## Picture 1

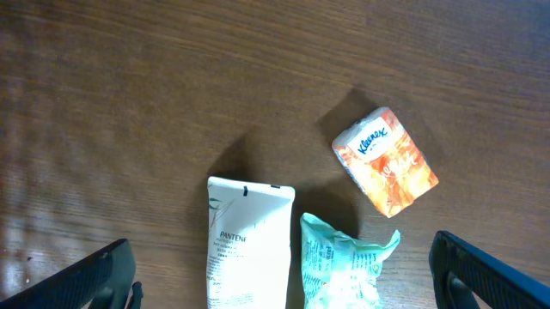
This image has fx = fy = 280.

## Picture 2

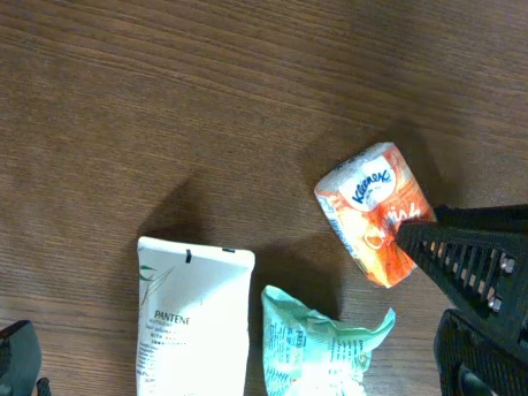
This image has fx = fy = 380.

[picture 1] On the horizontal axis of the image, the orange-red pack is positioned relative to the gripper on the right.
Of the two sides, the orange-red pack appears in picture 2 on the right.
